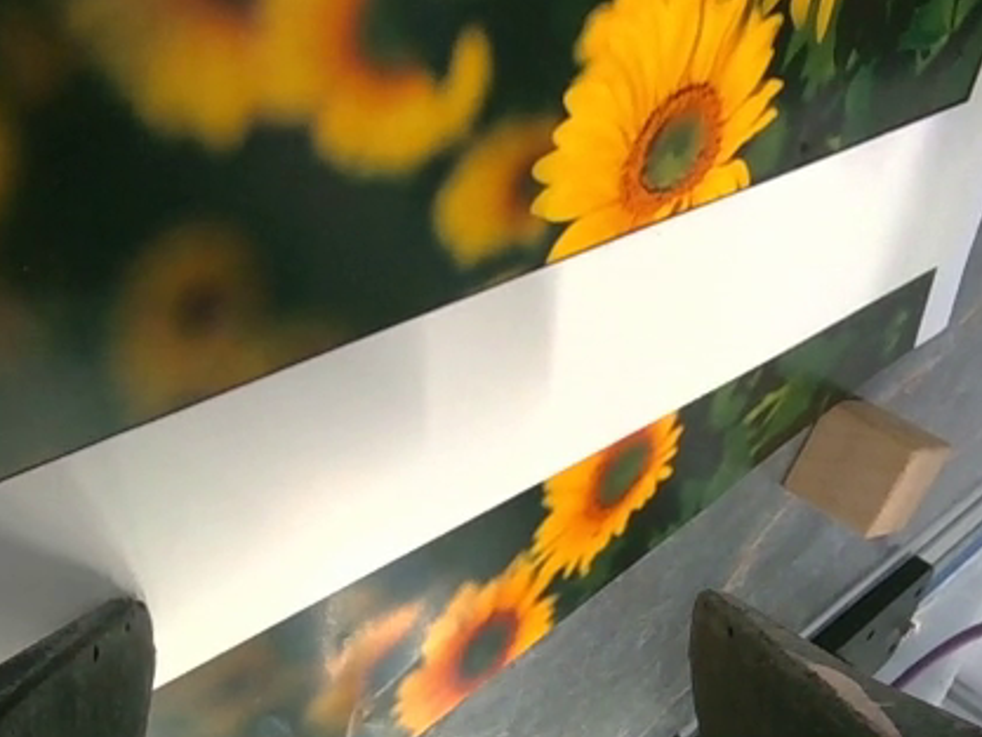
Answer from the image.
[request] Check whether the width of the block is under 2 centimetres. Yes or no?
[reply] No
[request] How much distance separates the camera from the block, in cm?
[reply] 28.6
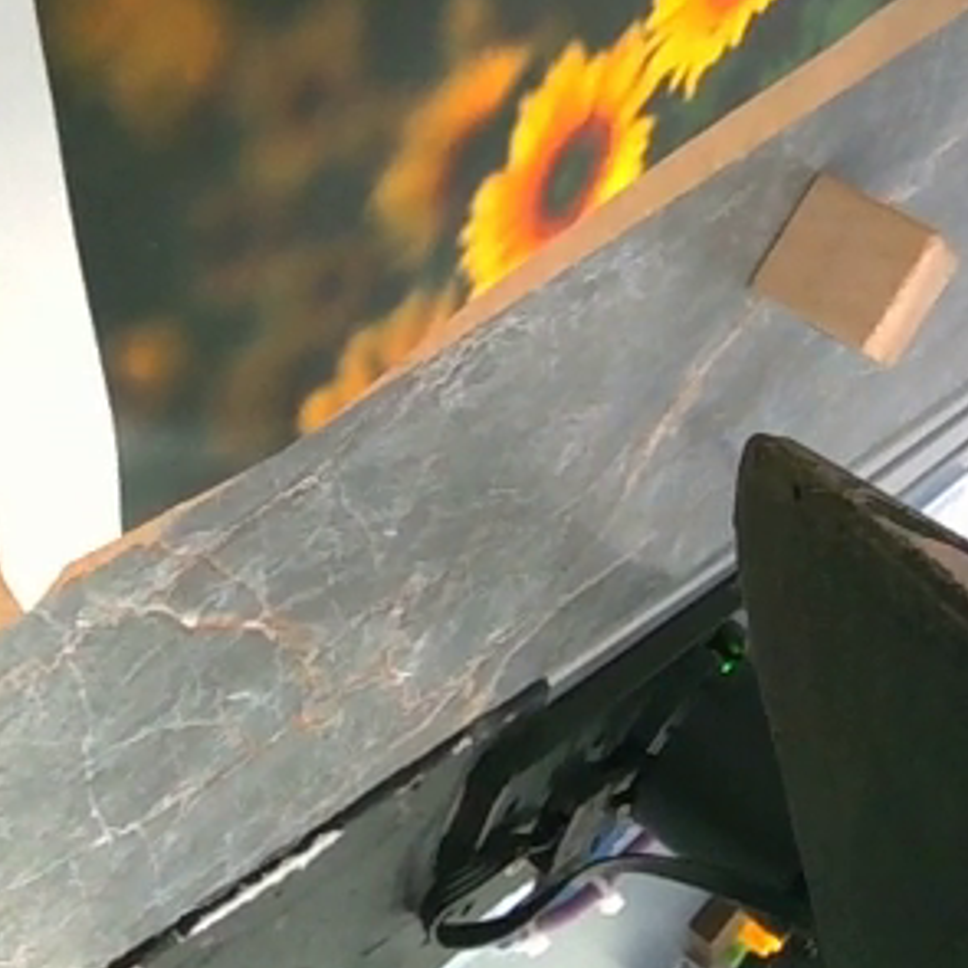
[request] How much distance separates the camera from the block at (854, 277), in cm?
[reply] 30.6
